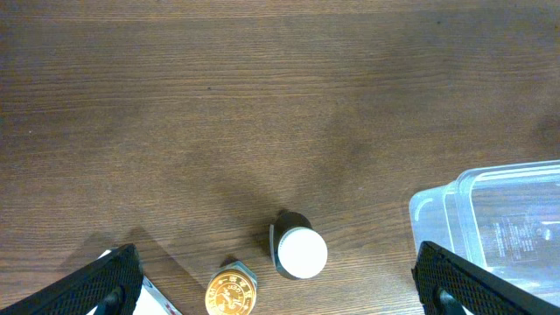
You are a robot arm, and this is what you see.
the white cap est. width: 3.0 centimetres
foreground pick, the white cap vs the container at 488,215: The white cap
